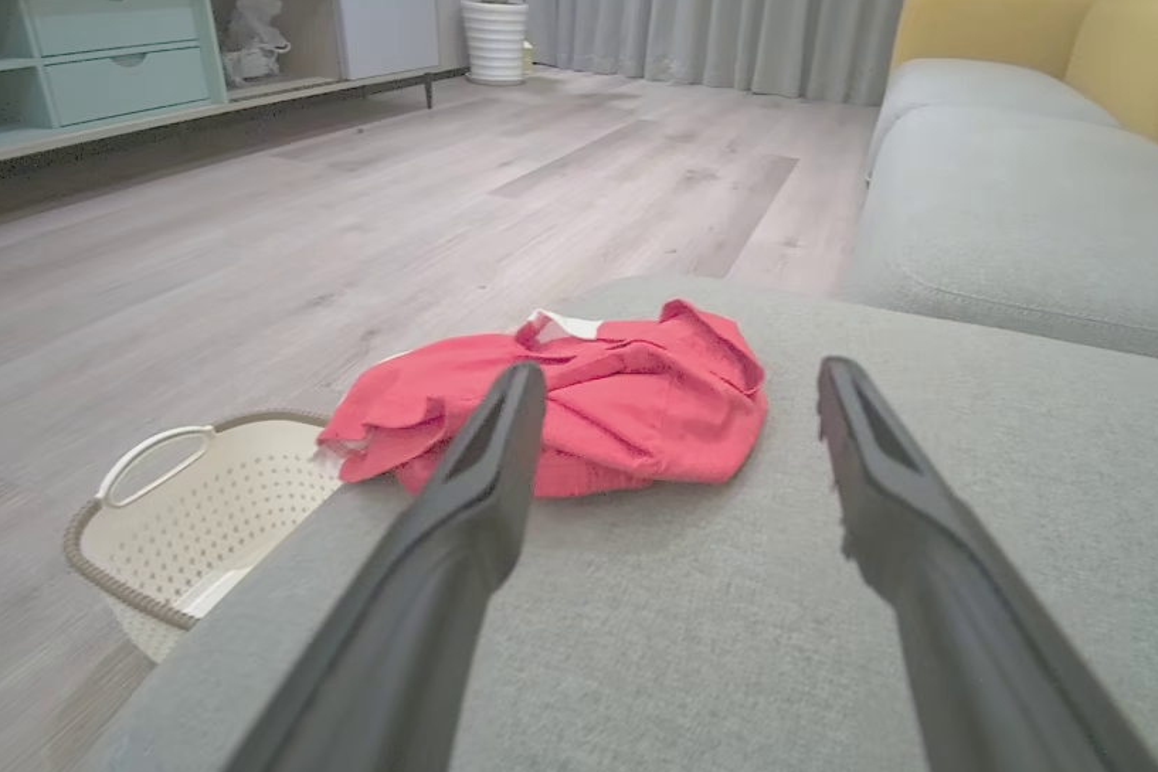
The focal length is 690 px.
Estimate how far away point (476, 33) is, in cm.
335.1
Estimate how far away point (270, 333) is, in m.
1.153
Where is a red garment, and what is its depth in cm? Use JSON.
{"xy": [654, 417], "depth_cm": 31.8}
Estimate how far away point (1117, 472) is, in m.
0.344
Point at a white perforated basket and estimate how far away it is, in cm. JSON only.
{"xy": [169, 541], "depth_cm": 66.1}
